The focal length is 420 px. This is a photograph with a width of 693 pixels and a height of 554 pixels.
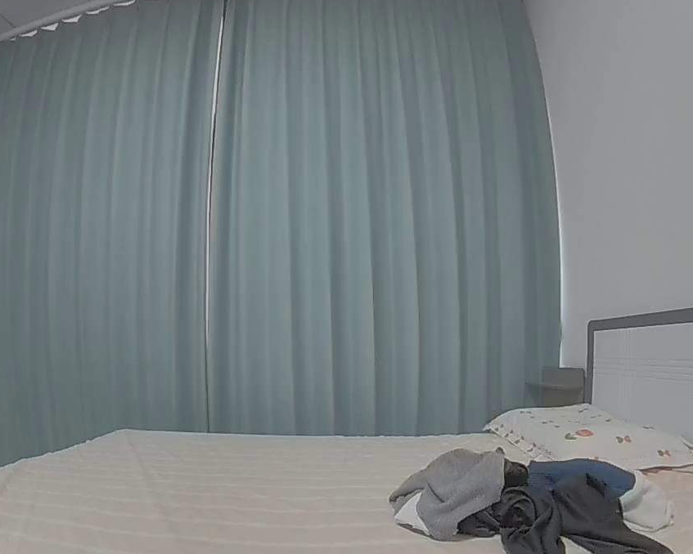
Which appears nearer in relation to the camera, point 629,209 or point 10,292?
point 629,209

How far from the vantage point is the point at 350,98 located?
2.140 meters

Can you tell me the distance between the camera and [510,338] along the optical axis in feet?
6.388

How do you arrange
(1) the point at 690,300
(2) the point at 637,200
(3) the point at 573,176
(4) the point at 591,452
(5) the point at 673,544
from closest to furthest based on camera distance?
1. (5) the point at 673,544
2. (4) the point at 591,452
3. (1) the point at 690,300
4. (2) the point at 637,200
5. (3) the point at 573,176

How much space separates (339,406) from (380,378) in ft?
0.731

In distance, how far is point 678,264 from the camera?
1.157m

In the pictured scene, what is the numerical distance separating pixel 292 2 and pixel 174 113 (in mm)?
918

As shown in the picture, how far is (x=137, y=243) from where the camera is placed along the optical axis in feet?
6.547

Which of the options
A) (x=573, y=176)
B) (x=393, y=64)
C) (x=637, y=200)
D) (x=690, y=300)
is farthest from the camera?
(x=393, y=64)

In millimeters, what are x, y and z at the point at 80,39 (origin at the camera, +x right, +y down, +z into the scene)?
(-1583, -1567, 2278)

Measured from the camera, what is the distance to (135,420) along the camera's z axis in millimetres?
1831

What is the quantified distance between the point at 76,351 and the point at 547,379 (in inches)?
92.16

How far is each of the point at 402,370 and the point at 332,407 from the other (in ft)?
1.190

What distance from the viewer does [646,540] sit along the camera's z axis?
1.693ft

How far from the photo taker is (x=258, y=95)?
2142 mm

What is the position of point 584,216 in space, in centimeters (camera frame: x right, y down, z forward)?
(104.2, -30.6, 178.2)

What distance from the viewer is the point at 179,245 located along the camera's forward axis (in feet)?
6.530

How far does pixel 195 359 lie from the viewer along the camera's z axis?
188.4 centimetres

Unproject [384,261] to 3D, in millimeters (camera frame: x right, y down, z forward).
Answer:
(172, -76, 1981)

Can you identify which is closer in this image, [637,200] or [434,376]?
[637,200]

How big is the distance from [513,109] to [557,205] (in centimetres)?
55.0

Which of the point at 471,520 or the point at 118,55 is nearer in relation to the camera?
the point at 471,520

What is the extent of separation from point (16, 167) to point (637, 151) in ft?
9.991
